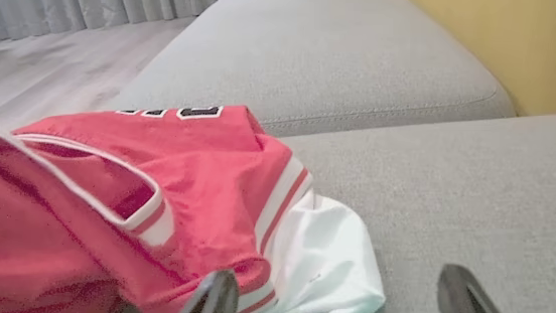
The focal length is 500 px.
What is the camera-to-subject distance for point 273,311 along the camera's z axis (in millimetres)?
218

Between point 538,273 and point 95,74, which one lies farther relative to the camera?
point 95,74

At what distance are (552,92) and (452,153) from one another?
30.7cm

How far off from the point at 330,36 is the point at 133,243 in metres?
0.67

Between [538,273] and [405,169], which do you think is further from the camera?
[405,169]

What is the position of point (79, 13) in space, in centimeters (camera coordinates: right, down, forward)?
(-141.4, -100.2, 393.5)

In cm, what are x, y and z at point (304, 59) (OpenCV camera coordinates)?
(3.9, -13.1, 72.0)

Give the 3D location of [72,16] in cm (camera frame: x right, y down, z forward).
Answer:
(-146.8, -98.2, 394.3)

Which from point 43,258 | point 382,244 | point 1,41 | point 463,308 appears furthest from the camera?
point 1,41

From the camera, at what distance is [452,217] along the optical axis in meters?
0.27

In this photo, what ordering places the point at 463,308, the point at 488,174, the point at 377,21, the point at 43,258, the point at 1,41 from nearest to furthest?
the point at 463,308 → the point at 43,258 → the point at 488,174 → the point at 377,21 → the point at 1,41

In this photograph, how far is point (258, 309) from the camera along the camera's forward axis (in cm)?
21.3

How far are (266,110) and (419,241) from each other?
15.49 inches

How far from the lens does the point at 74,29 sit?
3956 mm

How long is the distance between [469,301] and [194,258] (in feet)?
0.44

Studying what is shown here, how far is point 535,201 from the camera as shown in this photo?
0.28m

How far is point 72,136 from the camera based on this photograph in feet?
0.96

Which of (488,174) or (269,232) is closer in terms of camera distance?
(269,232)

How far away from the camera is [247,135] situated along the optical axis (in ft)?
1.02

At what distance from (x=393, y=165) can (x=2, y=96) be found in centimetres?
248.7

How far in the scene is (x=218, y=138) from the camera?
0.31 meters

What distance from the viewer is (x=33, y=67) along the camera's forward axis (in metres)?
2.91

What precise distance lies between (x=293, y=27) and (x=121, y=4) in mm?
3290
